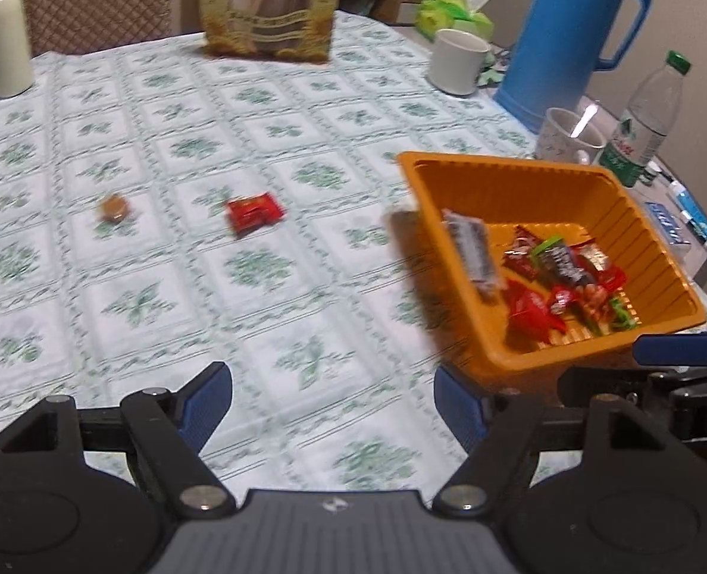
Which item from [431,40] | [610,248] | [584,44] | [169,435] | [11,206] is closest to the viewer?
[169,435]

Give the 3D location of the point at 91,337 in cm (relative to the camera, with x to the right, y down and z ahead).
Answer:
(-18.6, 3.8, 27.5)

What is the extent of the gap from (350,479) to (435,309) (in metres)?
0.154

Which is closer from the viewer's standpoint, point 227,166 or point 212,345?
point 212,345

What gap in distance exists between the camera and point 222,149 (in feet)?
1.402

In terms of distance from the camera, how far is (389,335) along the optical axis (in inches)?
12.95

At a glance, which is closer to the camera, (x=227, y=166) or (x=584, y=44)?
(x=227, y=166)

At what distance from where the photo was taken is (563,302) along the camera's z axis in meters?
0.360

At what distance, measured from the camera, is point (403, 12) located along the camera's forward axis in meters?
1.244

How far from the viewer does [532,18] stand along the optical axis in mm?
512

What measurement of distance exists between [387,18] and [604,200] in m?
1.142

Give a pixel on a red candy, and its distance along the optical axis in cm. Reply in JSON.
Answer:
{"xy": [255, 212], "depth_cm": 36.2}

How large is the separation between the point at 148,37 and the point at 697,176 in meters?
1.518

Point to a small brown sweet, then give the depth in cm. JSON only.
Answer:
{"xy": [115, 207], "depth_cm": 33.8}

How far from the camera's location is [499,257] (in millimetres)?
405

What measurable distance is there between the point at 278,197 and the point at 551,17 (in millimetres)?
456

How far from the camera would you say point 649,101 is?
1.346 ft

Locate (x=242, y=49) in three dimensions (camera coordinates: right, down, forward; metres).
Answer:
(-0.159, -0.342, 0.562)

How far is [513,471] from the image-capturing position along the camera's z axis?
2.71 inches
